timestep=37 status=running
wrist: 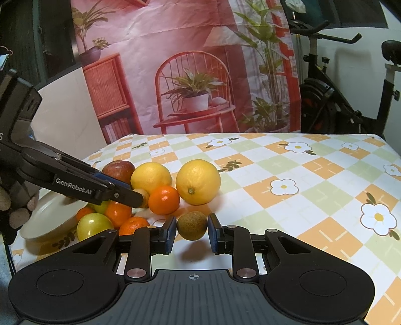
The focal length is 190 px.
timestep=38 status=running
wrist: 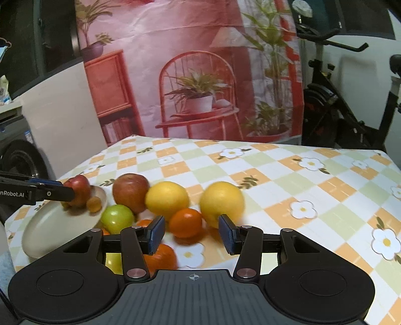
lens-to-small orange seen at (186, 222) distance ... 21 cm.
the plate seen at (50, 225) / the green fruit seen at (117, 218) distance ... 19 cm.
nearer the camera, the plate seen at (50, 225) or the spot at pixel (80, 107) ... The plate seen at (50, 225).
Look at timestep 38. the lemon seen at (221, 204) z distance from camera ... 20 cm.
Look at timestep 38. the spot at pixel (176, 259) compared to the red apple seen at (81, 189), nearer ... The spot at pixel (176, 259).
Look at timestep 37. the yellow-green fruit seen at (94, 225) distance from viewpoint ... 18 cm.
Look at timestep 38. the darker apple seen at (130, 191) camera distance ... 26 cm.
